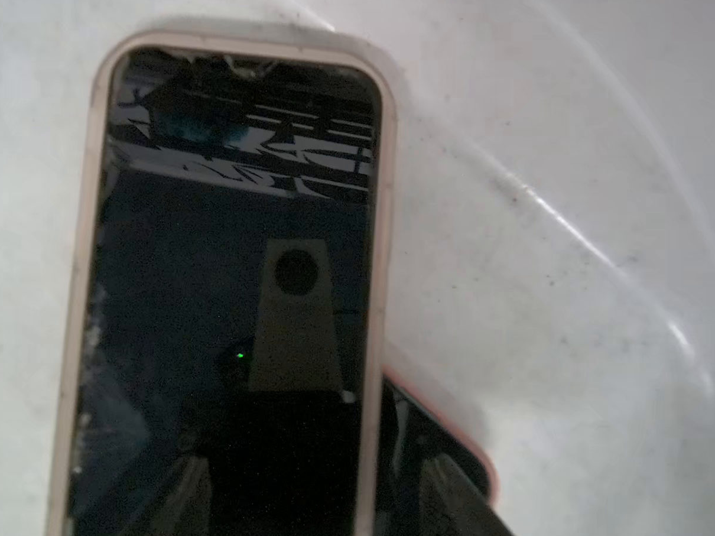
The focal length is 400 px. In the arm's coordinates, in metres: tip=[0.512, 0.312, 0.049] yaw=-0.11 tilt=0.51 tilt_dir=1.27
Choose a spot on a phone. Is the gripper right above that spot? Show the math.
Phone: at (230, 290)
Spot straight below the gripper: (329, 450)
Gap right in the picture ~ -0.027 m
Gap up in the picture ~ 0.039 m
Picture right, in the arm's axes = (cos(yaw), sin(yaw)) = (cos(-0.11), sin(-0.11)) = (0.994, -0.110)
Picture up, in the arm's axes = (-sin(yaw), cos(yaw)) = (0.110, 0.994)
Move = gap right * picture right + gap up * picture up = -0.027 * (0.994, -0.110) + 0.039 * (0.110, 0.994) = (-0.023, 0.042) m
Target = tip + move = (0.512, 0.312) + (-0.023, 0.042) = (0.489, 0.354) m
Distance to move = sqrt((-0.023)**2 + 0.042**2) = 0.048 m
Lined up (within 0.02 m)? 0.048 >= 0.02, so no
